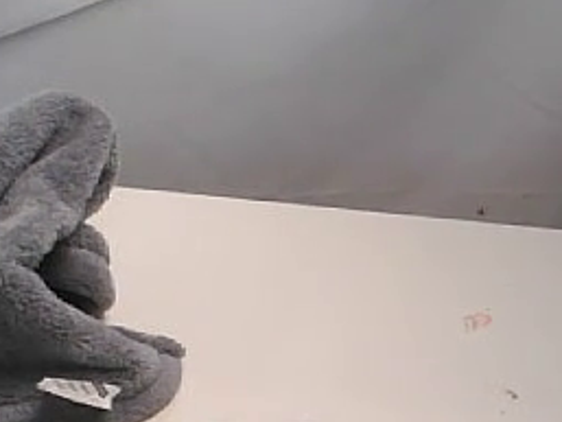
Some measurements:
Pixel (281, 95) is how far from the camera in cm?
About 99.2 cm.
From this vantage point, how far off is pixel (112, 99) in cm?
About 100.4 cm.
Distance from camera to pixel (429, 346): does it exceed 30 cm? (Y/N)
Y.
What depth does the camera see pixel (239, 75) at in cm?
About 98.7 cm.
Is pixel (232, 350) in front of pixel (462, 123), as seen from the camera? (Y/N)
Y.
